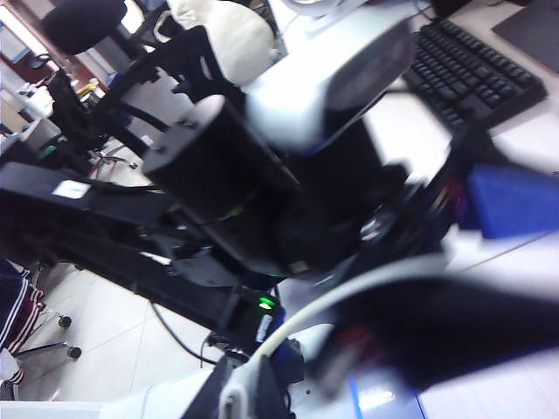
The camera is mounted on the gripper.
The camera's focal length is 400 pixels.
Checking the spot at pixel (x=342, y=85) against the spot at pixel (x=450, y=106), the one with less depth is the spot at pixel (x=342, y=85).
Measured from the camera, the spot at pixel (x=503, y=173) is 17.3 centimeters away.
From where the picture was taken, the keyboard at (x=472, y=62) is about 68.4 centimeters away.
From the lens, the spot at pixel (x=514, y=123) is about 58.6 centimeters away.
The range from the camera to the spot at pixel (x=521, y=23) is 71.9 centimeters.
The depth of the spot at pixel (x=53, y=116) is 378.4 centimeters.
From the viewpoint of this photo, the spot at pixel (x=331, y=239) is 19.4 centimeters away.
